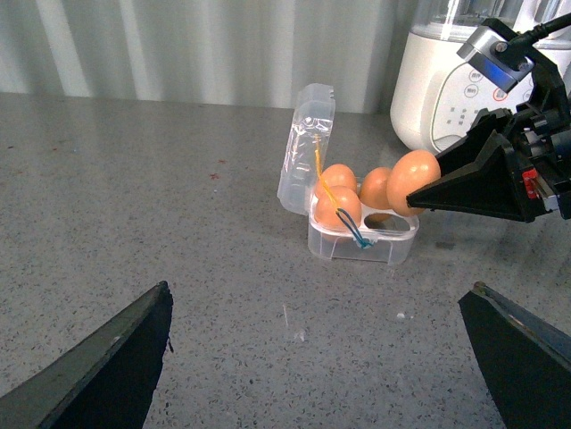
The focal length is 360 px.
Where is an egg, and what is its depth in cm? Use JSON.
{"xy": [417, 169], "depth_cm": 28.5}
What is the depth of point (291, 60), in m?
0.69
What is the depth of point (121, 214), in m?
0.37
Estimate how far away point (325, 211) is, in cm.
31.0
